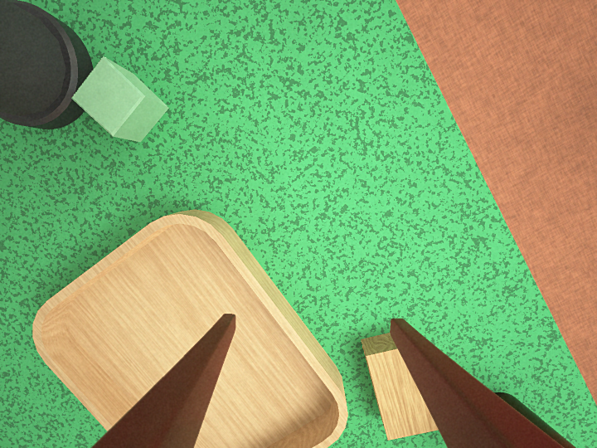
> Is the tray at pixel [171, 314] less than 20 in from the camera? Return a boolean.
True
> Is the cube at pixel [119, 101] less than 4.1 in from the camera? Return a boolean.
False
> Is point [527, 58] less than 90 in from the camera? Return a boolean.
True
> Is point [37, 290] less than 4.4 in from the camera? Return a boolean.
False
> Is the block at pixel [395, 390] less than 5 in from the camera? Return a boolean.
False
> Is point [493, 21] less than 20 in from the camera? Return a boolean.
False
